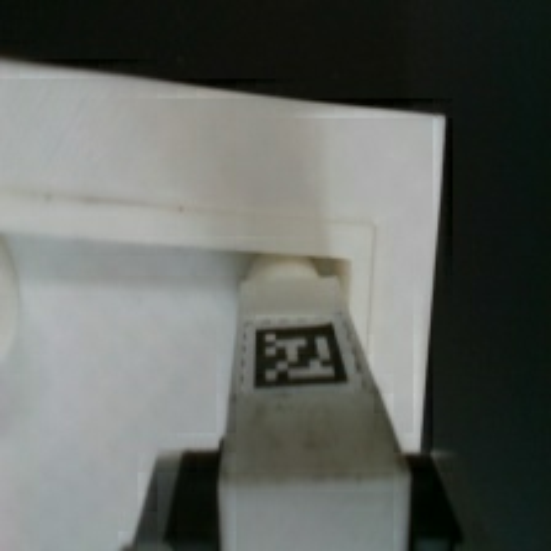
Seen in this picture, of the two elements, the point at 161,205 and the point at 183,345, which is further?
the point at 183,345

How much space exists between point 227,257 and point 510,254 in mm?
115

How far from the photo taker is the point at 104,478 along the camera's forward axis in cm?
15.7

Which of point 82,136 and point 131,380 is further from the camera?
point 131,380

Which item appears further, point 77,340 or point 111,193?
point 77,340

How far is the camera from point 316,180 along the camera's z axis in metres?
0.121

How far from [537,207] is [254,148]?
0.119m

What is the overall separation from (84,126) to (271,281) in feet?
0.201

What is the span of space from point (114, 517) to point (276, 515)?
0.124 m

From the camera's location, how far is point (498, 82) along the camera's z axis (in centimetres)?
15.0

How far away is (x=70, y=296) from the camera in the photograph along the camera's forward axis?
0.146 m

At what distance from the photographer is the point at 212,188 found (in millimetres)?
119

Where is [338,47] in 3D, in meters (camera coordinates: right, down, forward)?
(0.022, -0.046, 0.144)

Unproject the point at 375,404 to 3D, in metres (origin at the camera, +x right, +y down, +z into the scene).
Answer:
(0.018, 0.014, 0.073)

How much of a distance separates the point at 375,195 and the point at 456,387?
2.94 inches

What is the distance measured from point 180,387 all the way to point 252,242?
0.054 m

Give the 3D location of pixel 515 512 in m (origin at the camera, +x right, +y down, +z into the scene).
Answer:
(0.107, 0.062, 0.177)

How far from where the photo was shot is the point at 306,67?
14.4 cm

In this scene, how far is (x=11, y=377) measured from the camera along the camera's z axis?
0.149 metres

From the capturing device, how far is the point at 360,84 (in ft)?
0.478

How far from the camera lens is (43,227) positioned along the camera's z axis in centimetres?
11.7
